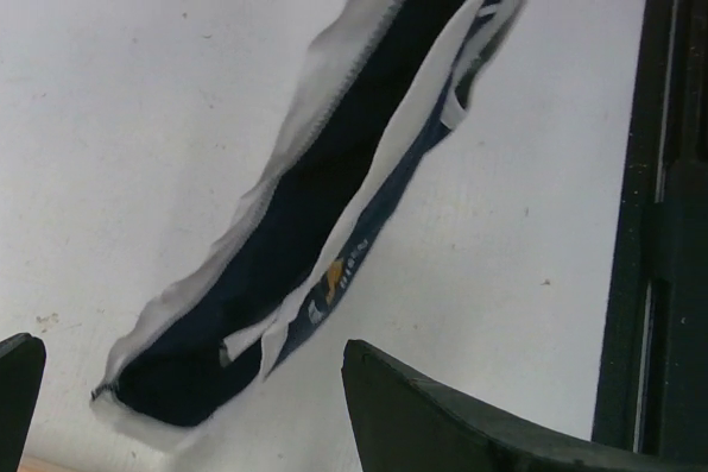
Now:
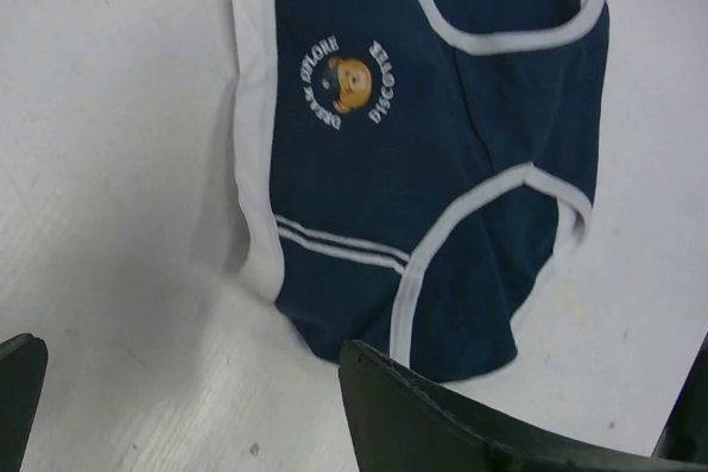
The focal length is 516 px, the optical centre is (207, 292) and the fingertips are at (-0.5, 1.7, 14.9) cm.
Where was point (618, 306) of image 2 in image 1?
[508, 191]
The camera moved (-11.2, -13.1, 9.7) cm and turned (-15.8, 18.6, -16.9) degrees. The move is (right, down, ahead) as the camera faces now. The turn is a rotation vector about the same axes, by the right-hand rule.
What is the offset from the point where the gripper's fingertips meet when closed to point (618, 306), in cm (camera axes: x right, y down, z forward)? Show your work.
Match in image 1: (508, 191)
Lens distortion: small
Without the rotation = (508, 191) rotated by (15.8, -18.6, 16.9) degrees = (362, 123)
Parallax in x = 362 - 618 = -256 px
Pixels from centre = 362 - 207 = 155 px
Depth = (focal length × move right - pixels from centre × move ahead) / parallax = (516 × (-11.2) - 155 × 9.7) / (-256) = (-5779.2 - 1503.5) / (-256) = -7282.7 / (-256) = 28.4 cm
Right of the camera ≈ 23.0 cm
Down from the camera ≈ 0.8 cm
From the fingertips = (right, down, depth) - fingertips = (23.0, 0.8, 28.4) - (-0.5, 1.7, 14.9) = (23.5, -0.9, 13.5) cm
Between the fingers? no
